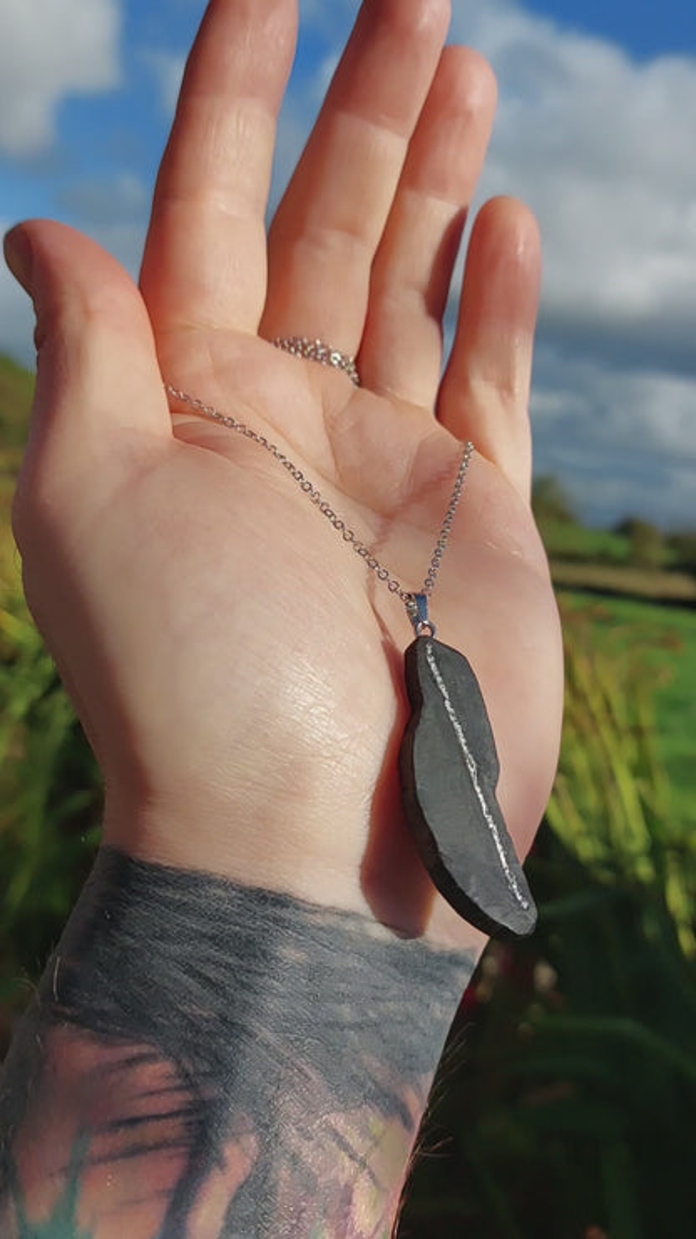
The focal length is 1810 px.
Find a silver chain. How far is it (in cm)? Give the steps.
Pixel: (328, 508)
Edges: (164, 387), (439, 561)
Size in pixels = √((439 − 164)² + (561 − 387)²) = 325 px
True size ≈ 6.9 cm
Depth = focal length × true size / size in pixels = 1810 × 6.9 / 325 = 38.4 cm
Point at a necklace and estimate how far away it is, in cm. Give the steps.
Pixel: (435, 735)
Edges: (169, 384), (516, 931)
Size in pixels = √((516 − 169)² + (931 − 384)²) = 648 px
True size ≈ 12.2 cm
Depth = focal length × true size / size in pixels = 1810 × 12.2 / 648 = 34.1 cm
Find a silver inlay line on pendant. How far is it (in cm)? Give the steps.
Pixel: (475, 776)
Edges: (429, 642), (526, 909)
Size in pixels = √((526 − 429)² + (909 − 642)²) = 284 px
True size ≈ 5.5 cm
Depth = focal length × true size / size in pixels = 1810 × 5.5 / 284 = 35.1 cm
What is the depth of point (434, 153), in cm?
44.2
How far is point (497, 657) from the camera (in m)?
0.378
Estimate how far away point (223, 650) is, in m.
0.340
